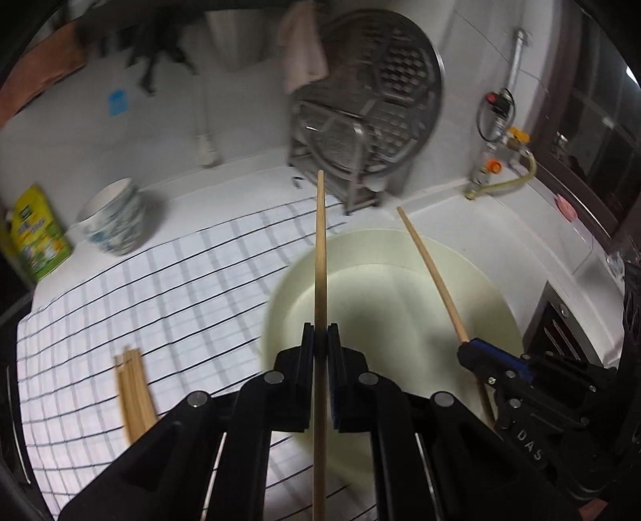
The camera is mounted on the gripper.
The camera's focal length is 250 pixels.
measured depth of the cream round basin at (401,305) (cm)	29.4
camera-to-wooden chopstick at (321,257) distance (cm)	14.8
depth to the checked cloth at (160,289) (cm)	29.4
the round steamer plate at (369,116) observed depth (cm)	32.2
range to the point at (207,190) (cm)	45.2
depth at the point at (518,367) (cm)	10.7
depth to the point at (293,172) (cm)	52.0
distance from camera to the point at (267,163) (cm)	51.0
